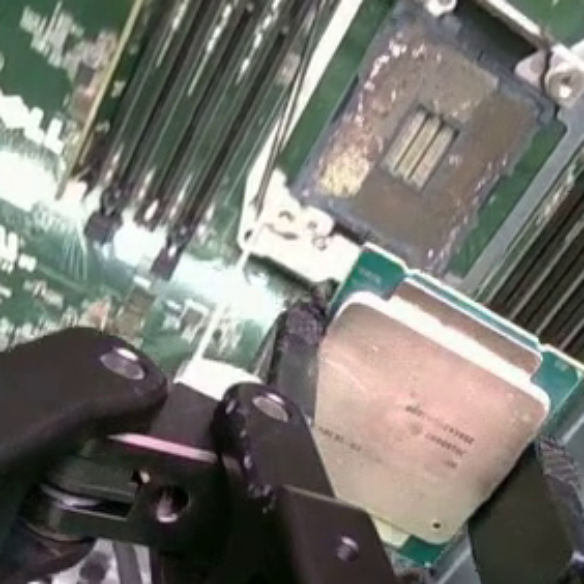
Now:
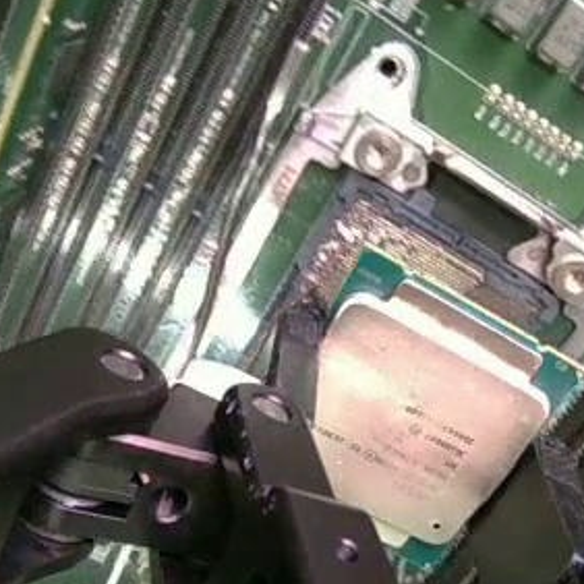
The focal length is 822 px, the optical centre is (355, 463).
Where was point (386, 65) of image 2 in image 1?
out of view
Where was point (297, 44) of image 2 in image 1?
out of view
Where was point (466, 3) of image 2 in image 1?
out of view
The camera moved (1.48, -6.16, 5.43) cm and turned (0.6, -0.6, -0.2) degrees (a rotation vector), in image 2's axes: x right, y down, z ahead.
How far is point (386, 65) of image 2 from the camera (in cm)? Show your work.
Same point in image 1: out of view, so can't triangulate
Depth ≈ 14.8 cm
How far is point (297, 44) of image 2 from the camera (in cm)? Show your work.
Same point in image 1: out of view, so can't triangulate
Depth ≈ 14.6 cm
